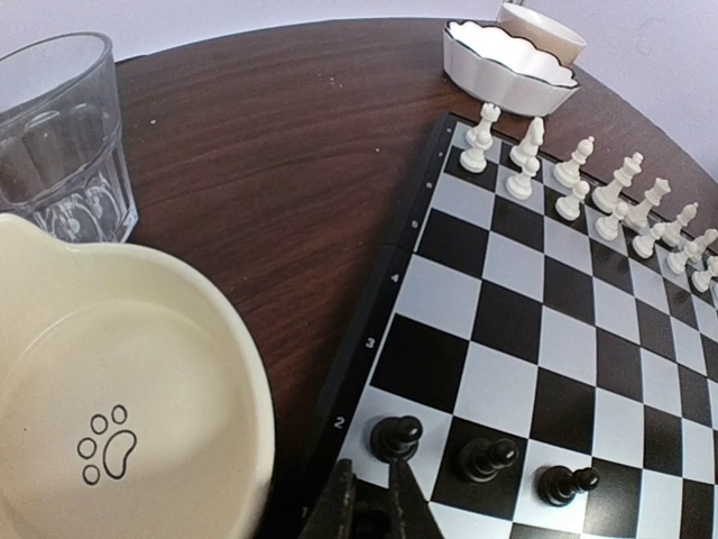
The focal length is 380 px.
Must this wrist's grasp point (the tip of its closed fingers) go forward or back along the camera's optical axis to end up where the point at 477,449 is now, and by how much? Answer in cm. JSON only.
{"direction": "forward", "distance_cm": 2.0}

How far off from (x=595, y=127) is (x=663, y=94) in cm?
28.7

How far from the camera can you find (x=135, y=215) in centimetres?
16.3

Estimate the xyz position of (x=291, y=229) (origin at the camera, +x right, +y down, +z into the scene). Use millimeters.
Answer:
(-38, -25, 180)

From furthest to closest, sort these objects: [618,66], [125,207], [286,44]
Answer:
[618,66], [286,44], [125,207]

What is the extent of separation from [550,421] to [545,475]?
0.073 feet

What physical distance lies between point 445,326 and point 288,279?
71 millimetres

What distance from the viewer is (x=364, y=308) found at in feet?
0.474

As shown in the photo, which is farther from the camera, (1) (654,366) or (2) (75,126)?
(1) (654,366)

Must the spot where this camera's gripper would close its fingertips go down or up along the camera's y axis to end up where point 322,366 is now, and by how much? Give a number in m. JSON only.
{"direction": "up", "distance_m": 0.019}

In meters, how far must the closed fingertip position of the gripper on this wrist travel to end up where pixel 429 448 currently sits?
0.030

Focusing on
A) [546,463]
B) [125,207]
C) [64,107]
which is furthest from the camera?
[125,207]

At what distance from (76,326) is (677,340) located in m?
0.295

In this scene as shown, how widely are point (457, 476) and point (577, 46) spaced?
460 mm

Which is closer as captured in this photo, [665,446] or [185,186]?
[665,446]

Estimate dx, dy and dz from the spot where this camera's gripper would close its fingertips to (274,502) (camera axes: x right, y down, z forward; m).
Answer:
(-0.030, 0.015, 0.007)

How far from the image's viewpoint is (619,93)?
501 millimetres

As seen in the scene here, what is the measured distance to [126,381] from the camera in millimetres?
114

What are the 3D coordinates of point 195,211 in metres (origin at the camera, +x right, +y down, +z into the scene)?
(-0.089, -0.035, 0.177)

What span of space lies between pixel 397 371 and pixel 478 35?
369 mm

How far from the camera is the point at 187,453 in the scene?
0.346 feet

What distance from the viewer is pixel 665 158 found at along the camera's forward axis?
0.357 m

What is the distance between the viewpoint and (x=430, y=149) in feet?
0.702

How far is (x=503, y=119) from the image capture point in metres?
0.292

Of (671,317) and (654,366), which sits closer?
(654,366)

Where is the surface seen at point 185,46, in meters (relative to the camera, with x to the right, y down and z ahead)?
(-0.180, -0.228, 0.291)

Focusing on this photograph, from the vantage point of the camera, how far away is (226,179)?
0.193 m
